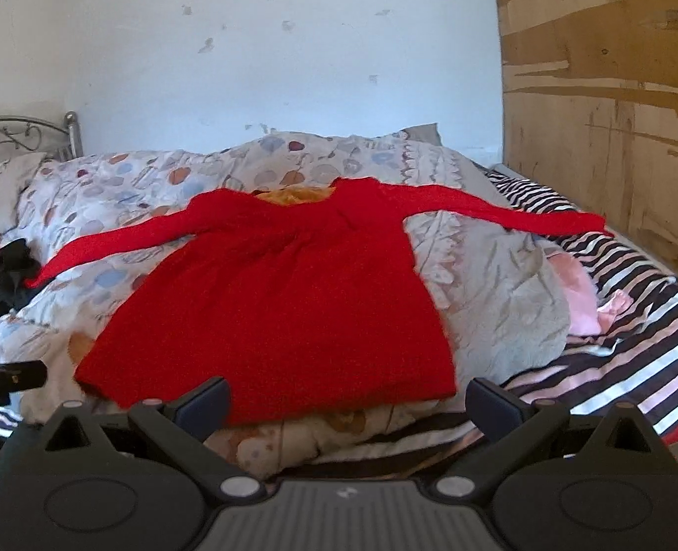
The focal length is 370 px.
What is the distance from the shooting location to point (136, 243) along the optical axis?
60.7cm

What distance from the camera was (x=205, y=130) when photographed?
1.63 meters

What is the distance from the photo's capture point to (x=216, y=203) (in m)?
0.65

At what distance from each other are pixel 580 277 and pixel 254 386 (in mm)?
391

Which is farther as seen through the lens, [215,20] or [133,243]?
[215,20]

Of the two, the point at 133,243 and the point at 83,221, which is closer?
the point at 133,243

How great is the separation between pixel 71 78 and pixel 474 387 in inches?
96.13

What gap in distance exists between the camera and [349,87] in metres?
1.50

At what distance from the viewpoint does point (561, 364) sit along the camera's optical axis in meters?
0.28

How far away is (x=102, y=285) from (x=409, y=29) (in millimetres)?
1569

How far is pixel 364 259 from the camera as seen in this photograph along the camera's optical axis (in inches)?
16.04

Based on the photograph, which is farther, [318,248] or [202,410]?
[318,248]

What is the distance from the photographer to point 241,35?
1412 mm

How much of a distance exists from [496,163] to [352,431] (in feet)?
5.43

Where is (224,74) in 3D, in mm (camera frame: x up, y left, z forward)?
(961, 546, 1502)

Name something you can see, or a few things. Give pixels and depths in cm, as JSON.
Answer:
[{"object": "pink cloth", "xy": [587, 305], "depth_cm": 34.5}, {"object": "wooden panel", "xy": [632, 122], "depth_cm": 60.1}, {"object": "striped sheet", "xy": [642, 344], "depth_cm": 28.6}]

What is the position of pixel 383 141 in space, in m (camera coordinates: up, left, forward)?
(0.363, -0.119, 0.945)

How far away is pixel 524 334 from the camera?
0.28 metres
